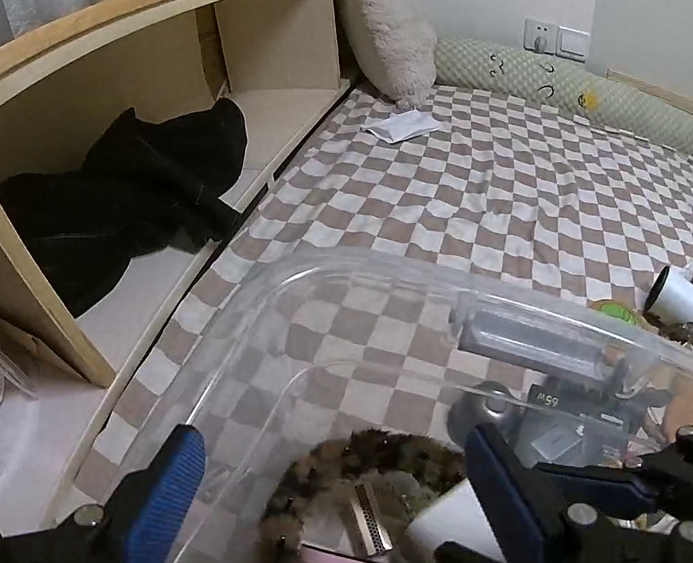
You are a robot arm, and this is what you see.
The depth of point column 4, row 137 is 35 cm.
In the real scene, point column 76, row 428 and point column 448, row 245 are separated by 44 cm, point to point.
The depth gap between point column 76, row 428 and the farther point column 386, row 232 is 21 cm.
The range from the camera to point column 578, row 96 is 80 cm.
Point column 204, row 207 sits 41 cm from the camera.
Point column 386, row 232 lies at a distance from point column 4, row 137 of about 49 cm.
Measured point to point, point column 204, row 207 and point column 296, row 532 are 33 cm apart.
